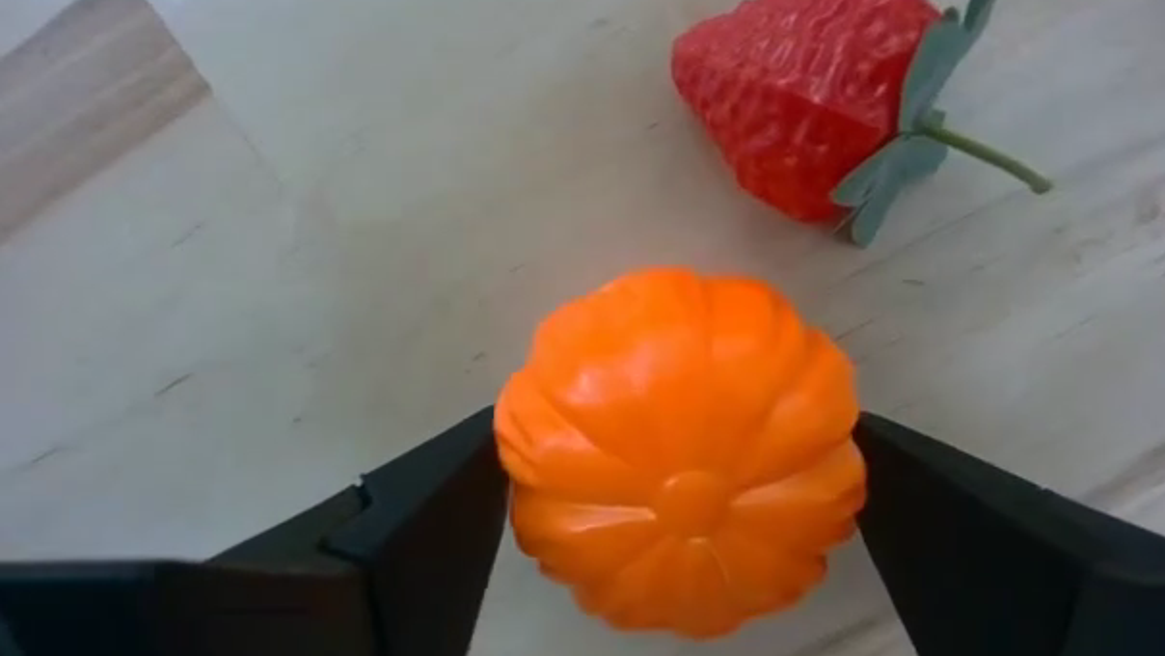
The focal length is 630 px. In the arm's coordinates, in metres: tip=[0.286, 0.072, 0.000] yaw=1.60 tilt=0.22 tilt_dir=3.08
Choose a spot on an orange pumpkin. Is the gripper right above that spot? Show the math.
Orange pumpkin: at (677, 477)
Going straight down, the gripper lands at: (680, 432)
Error right in the image ≈ -0.004 m
Error up in the image ≈ 0.004 m
Image right, in the arm's axes = (cos(yaw), sin(yaw)) = (cos(1.60), sin(1.60)) = (-0.029, 1.000)
Image up, in the arm's axes = (-sin(yaw), cos(yaw)) = (-1.000, -0.029)
Move = error right · image right + error up · image up = -0.004 · (-0.029, 1.000) + 0.004 · (-1.000, -0.029) = (-0.004, -0.004) m
Target = tip + move = (0.286, 0.072) + (-0.004, -0.004) = (0.282, 0.068) m
Distance to move = √((-0.004)² + (-0.004)²) = 0.006 m
Lined up (within 0.02 m)? 0.006 < 0.02, so yes
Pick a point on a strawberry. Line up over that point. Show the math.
Strawberry: at (811, 89)
Going straight down, the gripper lands at: (680, 432)
Error right in the image ≈ 0.012 m
Error up in the image ≈ 0.051 m
Image right, in the arm's axes = (cos(yaw), sin(yaw)) = (cos(1.60), sin(1.60)) = (-0.029, 1.000)
Image up, in the arm's axes = (-sin(yaw), cos(yaw)) = (-1.000, -0.029)
Move = error right · image right + error up · image up = 0.012 · (-0.029, 1.000) + 0.051 · (-1.000, -0.029) = (-0.051, 0.011) m
Target = tip + move = (0.286, 0.072) + (-0.051, 0.011) = (0.235, 0.083) m
Distance to move = √((-0.051)² + 0.011²) = 0.052 m
Already lined up (within 0.02 m)? 0.052 ≥ 0.02, so no
